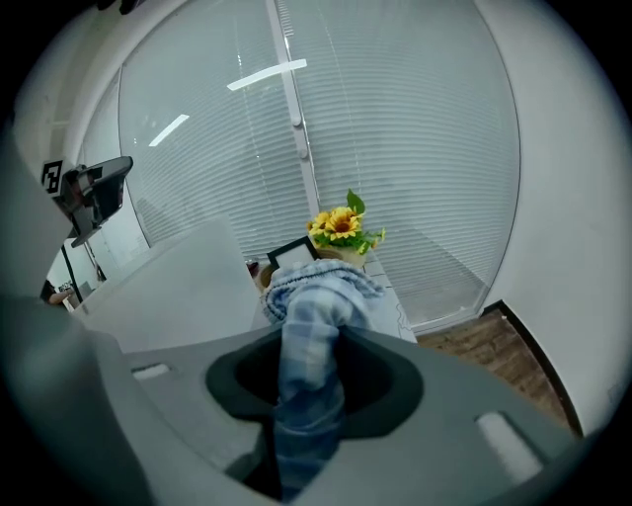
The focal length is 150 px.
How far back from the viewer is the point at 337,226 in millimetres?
375

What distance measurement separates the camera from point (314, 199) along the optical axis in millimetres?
504

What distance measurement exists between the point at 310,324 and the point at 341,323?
0.023m

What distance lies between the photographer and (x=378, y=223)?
0.537 meters

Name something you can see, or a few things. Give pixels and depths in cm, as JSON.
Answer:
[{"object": "blue-and-white checked cloth", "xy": [314, 317], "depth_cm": 8.9}]

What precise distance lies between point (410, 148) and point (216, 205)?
0.782 meters

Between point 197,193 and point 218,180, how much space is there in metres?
0.138

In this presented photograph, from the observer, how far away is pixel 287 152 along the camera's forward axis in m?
0.458

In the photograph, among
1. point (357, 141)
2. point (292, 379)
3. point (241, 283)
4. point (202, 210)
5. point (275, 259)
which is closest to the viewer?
point (292, 379)

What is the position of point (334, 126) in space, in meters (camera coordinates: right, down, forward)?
(0.055, -0.403, 0.399)

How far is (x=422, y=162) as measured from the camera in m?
0.421

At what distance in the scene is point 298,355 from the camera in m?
0.078

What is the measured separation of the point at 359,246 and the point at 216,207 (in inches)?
23.68

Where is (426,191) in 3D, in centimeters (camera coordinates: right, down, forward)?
(40.8, -22.6, 46.5)

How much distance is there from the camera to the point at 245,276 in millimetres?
324

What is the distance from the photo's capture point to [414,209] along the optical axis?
499 mm

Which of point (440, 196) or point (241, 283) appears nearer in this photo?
point (241, 283)

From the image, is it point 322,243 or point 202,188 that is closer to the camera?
point 322,243
